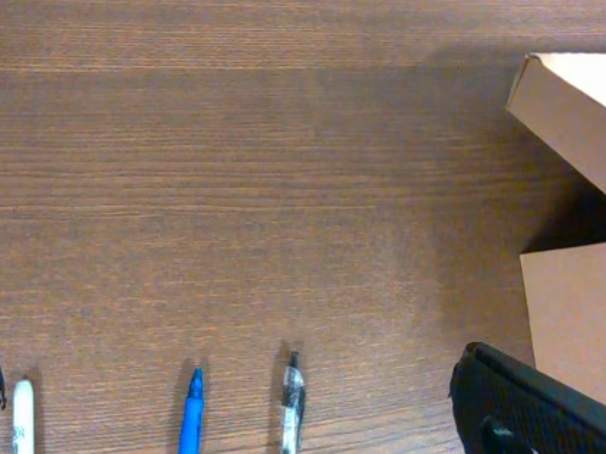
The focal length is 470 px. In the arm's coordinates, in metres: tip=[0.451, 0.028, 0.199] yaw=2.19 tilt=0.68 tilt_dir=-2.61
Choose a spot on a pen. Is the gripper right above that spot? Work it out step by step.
Pen: pixel (191, 433)
Going straight down, the gripper lands at: (212, 329)
Gap right in the picture ≈ -0.012 m
Gap up in the picture ≈ -0.060 m
Picture right, in the arm's axes = (cos(yaw), sin(yaw)) = (cos(2.19), sin(2.19)) = (-0.580, 0.814)
Picture up, in the arm's axes = (-sin(yaw), cos(yaw)) = (-0.814, -0.580)
Move = gap right × picture right + gap up × picture up = -0.012 × (-0.580, 0.814) + (-0.060) × (-0.814, -0.580) = (0.056, 0.025) m
New position = tip + move = (0.451, 0.028) + (0.056, 0.025) = (0.507, 0.053) m
Length of the move = √(0.056² + 0.025²) = 0.061 m
Lined up (within 0.02 m)? 0.061 ≥ 0.02, so no
